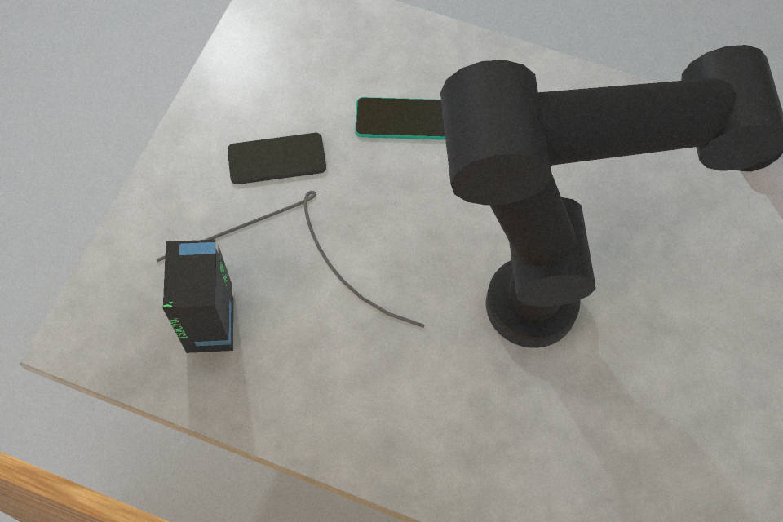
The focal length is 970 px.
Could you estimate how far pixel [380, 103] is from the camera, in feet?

Approx. 5.0 feet

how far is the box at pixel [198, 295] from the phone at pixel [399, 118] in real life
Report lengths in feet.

Approx. 1.6 feet

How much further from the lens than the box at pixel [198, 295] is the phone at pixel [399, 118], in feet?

Approx. 1.0 feet

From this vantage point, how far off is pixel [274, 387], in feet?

Approx. 4.4 feet

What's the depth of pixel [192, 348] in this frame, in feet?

Approx. 4.4 feet

